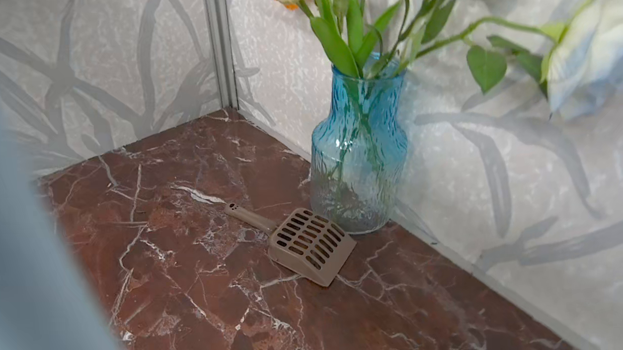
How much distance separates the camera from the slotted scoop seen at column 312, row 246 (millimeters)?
Approximately 430 mm
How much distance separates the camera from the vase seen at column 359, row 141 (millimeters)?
Approximately 407 mm
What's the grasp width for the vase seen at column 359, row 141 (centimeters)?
Approximately 11.7 cm
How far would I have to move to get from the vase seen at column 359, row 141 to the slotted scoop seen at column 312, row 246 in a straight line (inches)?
Approximately 5.3 in
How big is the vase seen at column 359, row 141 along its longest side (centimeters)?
Approximately 18.9 cm
